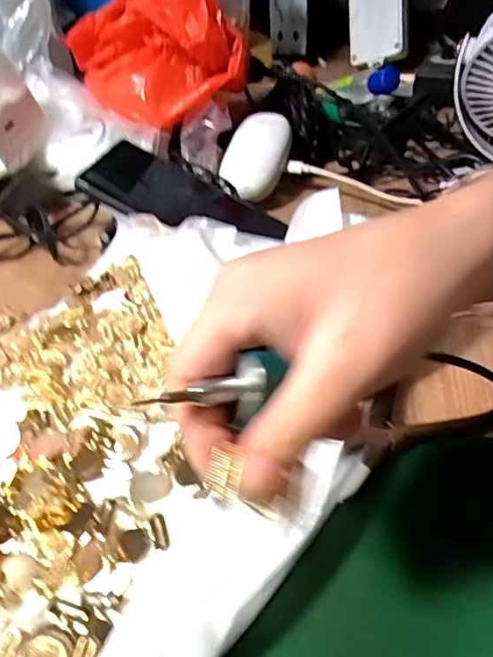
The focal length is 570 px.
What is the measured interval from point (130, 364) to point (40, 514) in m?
0.113

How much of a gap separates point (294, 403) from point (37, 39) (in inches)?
21.55

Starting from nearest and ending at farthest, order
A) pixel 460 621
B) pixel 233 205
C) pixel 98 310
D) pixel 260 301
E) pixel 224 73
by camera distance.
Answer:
pixel 260 301 → pixel 460 621 → pixel 98 310 → pixel 233 205 → pixel 224 73

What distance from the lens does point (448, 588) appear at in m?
0.274

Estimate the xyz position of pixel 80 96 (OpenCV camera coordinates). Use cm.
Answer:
(-16.8, -23.5, 57.8)

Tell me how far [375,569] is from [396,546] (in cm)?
1.8

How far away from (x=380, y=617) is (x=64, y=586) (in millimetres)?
148

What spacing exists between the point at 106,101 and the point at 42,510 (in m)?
0.433

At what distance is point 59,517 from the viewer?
0.282 m

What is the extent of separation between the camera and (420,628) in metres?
0.262

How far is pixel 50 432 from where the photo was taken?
31.8cm

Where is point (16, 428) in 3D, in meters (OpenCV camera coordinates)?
(-0.133, 0.058, 0.323)

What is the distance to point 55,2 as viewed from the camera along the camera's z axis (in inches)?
29.38

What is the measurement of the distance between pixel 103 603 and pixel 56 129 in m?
0.435

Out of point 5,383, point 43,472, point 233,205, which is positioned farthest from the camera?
point 233,205

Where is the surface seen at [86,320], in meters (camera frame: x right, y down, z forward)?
(-0.116, -0.006, 0.408)

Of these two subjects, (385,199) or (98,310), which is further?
(385,199)

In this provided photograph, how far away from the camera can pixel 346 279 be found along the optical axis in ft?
0.567

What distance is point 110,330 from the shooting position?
389mm

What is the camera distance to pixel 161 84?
54.2 cm

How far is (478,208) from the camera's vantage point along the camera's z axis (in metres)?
0.182

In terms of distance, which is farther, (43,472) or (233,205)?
(233,205)

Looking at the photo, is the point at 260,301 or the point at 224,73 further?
the point at 224,73
